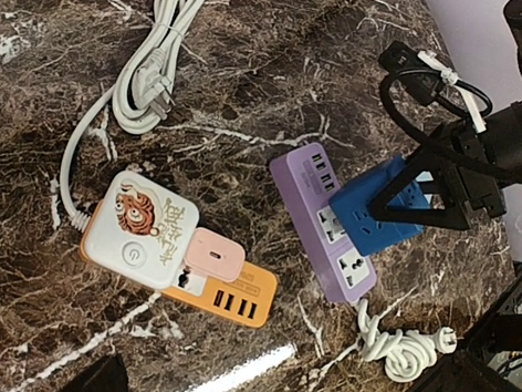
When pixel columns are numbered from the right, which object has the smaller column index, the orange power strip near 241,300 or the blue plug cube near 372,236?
the blue plug cube
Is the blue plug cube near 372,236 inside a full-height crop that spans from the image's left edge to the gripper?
no
